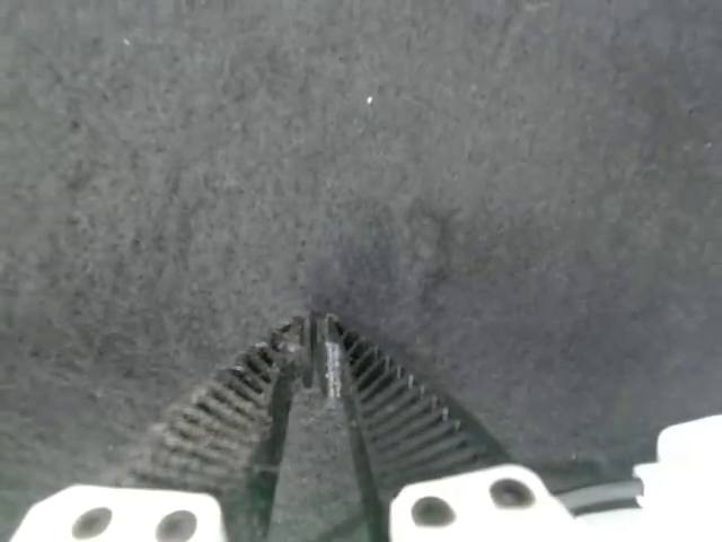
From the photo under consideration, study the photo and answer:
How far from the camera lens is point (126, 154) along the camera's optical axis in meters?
0.111

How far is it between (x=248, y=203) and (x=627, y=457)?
117 mm

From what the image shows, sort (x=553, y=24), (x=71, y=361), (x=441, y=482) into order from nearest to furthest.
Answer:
(x=441, y=482) → (x=553, y=24) → (x=71, y=361)

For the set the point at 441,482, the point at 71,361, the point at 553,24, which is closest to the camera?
the point at 441,482

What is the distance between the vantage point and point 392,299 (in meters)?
0.122

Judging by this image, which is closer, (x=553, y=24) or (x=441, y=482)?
(x=441, y=482)

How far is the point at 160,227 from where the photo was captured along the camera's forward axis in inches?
4.57

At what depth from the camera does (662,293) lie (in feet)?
0.399

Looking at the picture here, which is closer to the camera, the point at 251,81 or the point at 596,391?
the point at 251,81

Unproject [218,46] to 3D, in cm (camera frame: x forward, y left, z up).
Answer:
(10.5, 2.8, 4.4)

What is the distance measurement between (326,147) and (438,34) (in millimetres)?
32

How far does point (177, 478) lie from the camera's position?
0.081 m

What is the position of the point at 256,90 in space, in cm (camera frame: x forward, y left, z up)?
(10.8, 2.1, 3.6)

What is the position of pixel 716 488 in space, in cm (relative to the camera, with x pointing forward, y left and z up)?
(13.5, -9.6, -6.0)

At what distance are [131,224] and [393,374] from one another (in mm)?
67

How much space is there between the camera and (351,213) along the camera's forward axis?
115 mm

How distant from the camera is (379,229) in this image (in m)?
0.117

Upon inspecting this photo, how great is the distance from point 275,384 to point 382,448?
0.084 feet

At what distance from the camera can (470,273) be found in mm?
120

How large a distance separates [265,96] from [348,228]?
0.033 meters

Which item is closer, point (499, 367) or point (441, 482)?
point (441, 482)

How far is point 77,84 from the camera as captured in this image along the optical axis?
10.7cm
